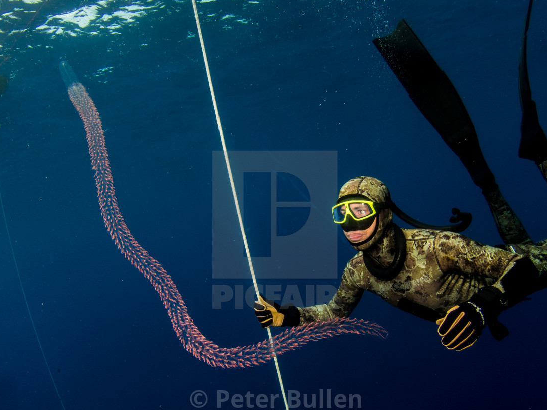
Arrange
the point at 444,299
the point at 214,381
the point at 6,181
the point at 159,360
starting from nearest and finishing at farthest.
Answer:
1. the point at 444,299
2. the point at 214,381
3. the point at 159,360
4. the point at 6,181

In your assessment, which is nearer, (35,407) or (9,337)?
(35,407)

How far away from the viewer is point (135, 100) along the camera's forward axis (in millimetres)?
16227

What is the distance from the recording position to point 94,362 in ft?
93.5

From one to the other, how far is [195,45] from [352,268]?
12.4 meters

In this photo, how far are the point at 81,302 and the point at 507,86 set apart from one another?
254ft

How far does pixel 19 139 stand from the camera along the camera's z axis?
17256 mm

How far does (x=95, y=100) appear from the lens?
15.7 metres

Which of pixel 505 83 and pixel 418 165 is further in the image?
pixel 418 165

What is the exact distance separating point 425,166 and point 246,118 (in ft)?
223

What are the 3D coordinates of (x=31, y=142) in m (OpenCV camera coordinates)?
(-13.86, -3.60, 18.01)

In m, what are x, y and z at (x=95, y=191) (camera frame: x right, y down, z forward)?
(-19.64, -1.45, 34.72)

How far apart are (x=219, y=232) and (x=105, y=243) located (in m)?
24.4

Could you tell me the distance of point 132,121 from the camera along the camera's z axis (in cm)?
1866

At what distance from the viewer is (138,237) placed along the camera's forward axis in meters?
68.8

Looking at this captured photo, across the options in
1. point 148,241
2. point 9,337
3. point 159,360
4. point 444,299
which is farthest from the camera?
point 148,241

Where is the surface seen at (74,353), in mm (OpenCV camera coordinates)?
(-18568, 13804, 29287)

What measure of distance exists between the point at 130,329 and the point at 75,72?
25.5 meters

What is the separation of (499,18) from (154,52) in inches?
607

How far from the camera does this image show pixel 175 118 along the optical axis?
20.0 meters

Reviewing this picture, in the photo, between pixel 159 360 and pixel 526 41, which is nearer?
pixel 526 41

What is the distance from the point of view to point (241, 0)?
411 inches

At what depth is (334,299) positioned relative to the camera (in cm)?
367
